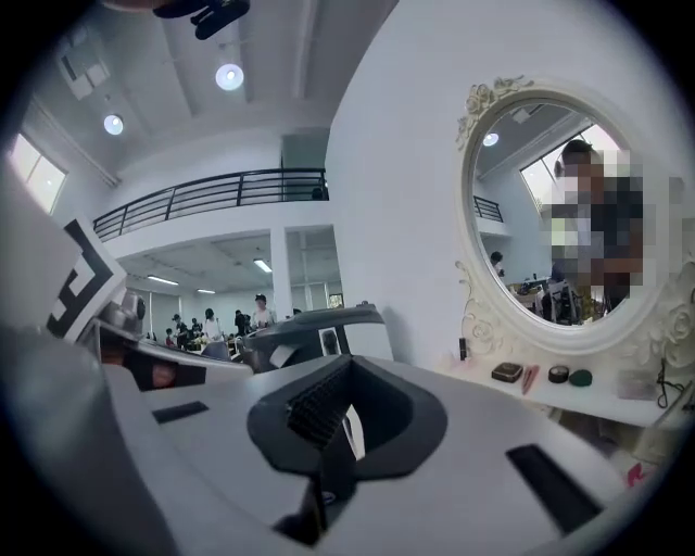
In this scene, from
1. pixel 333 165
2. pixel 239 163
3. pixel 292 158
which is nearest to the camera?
pixel 333 165

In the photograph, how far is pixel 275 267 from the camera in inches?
85.29

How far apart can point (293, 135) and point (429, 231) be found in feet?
13.492

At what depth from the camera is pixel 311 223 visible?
2409 mm

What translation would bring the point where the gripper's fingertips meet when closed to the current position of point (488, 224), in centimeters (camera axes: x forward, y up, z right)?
(28.1, 20.8, 40.6)

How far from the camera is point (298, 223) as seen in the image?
235.7cm

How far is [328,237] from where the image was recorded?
3055 millimetres

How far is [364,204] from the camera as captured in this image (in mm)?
1224

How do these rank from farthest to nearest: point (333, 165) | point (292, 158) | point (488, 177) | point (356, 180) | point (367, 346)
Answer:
point (292, 158)
point (333, 165)
point (356, 180)
point (367, 346)
point (488, 177)

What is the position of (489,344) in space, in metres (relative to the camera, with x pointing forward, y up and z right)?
(0.374, -0.195, 0.398)

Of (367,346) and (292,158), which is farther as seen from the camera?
(292,158)

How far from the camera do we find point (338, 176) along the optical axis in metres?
1.944

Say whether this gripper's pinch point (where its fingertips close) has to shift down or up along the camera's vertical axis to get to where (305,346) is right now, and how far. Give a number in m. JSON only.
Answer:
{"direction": "down", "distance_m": 0.231}

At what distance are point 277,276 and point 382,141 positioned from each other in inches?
77.45

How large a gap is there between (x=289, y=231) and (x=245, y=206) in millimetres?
802

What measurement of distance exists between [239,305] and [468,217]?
6160 mm

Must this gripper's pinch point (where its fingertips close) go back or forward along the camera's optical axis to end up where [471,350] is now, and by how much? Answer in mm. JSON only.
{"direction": "forward", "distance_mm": 317}

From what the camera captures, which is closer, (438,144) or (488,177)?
(488,177)

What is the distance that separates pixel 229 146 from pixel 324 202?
280.6 cm

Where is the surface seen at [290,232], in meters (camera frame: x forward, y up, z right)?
(2.628, 0.746, -1.017)

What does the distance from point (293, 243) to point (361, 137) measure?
2388mm

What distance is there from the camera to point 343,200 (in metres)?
1.809

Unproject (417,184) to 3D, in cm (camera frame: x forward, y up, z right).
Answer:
(61.3, 39.2, 27.9)

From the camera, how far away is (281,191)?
101.80 inches

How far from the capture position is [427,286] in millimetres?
645

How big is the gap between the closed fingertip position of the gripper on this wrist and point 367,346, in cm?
67.1

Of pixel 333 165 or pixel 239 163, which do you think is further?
pixel 239 163
